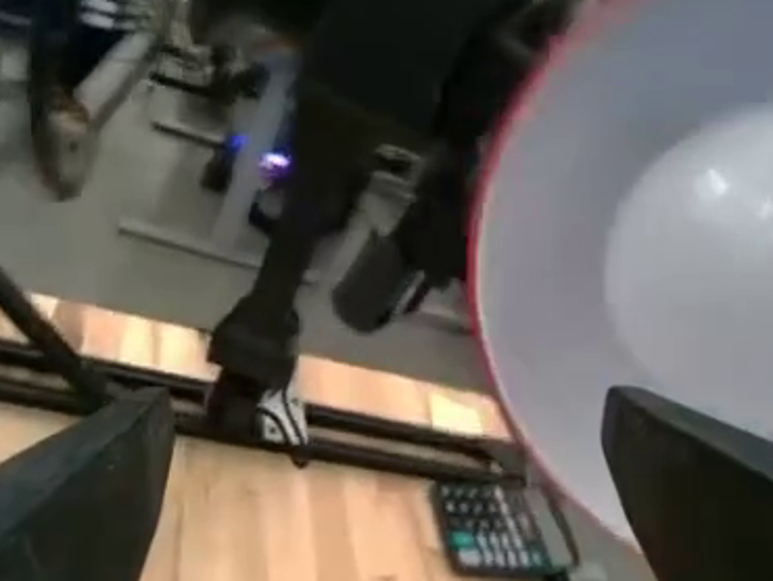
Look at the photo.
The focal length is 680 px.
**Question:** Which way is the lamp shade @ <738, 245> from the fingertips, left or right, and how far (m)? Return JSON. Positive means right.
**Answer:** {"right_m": 0.067}

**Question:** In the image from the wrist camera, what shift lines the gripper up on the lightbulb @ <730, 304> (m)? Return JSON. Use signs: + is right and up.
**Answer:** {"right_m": 0.066, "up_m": 0.012}

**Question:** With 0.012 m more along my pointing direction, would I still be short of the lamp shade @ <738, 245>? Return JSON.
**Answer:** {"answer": true}

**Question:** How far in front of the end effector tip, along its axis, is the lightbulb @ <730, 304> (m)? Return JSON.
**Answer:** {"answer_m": 0.025}

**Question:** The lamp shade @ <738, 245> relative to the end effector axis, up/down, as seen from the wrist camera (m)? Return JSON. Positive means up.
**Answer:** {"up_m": 0.023}

